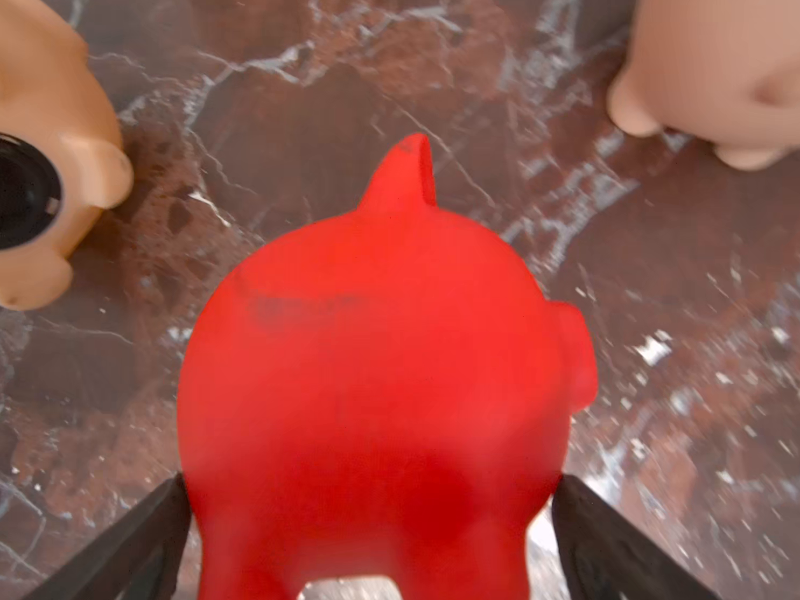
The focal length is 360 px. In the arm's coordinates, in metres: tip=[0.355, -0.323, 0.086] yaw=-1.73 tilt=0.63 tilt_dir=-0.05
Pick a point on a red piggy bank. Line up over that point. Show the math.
Red piggy bank: pixel (372, 389)
Going straight down, the gripper lands at: (367, 496)
Error right in the picture ≈ 0.003 m
Error up in the picture ≈ 0.028 m
Picture right, in the arm's axes = (cos(yaw), sin(yaw)) = (cos(-1.73), sin(-1.73)) = (-0.159, -0.987)
Picture up, in the arm's axes = (-sin(yaw), cos(yaw)) = (0.987, -0.159)
Move = error right × picture right + error up × picture up = 0.003 × (-0.159, -0.987) + 0.028 × (0.987, -0.159) = (0.027, -0.007) m
Goal = tip + move = (0.355, -0.323) + (0.027, -0.007) = (0.382, -0.330) m
Length of the move = √(0.027² + (-0.007)²) = 0.028 m
Lined up already (within 0.02 m)? 0.028 ≥ 0.02, so no
